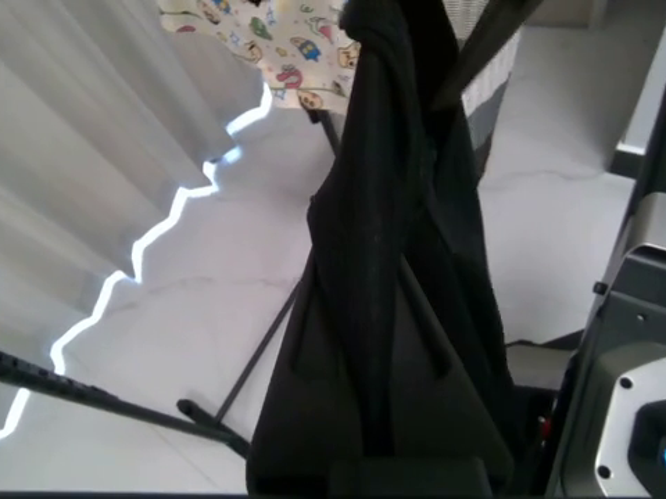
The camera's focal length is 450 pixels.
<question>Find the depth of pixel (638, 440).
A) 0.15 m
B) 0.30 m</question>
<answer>B</answer>
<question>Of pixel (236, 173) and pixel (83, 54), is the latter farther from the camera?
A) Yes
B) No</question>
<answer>B</answer>
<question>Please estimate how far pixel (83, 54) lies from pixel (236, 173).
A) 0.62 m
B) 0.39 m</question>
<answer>A</answer>
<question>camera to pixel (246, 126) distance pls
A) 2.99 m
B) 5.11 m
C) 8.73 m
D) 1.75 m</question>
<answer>D</answer>
